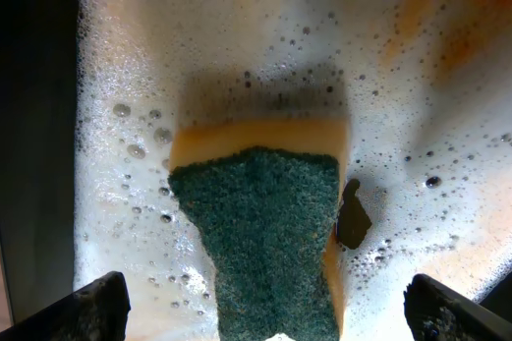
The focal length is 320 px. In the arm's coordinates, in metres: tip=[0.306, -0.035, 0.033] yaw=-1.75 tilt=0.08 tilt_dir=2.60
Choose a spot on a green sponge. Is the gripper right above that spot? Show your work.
Green sponge: at (259, 241)
Spot straight below the gripper: (264, 268)
Error right in the image ≈ -0.001 m
Error up in the image ≈ 0.011 m
Image right, in the arm's axes = (cos(yaw), sin(yaw)) = (cos(-1.75), sin(-1.75)) = (-0.178, -0.984)
Image up, in the arm's axes = (-sin(yaw), cos(yaw)) = (0.984, -0.178)
Move = error right × image right + error up × image up = -0.001 × (-0.178, -0.984) + 0.011 × (0.984, -0.178) = (0.011, -0.001) m
New position = tip + move = (0.306, -0.035) + (0.011, -0.001) = (0.317, -0.036) m
Length of the move = √(0.011² + (-0.001)²) = 0.011 m
Lined up (within 0.02 m)? 0.011 < 0.02, so yes
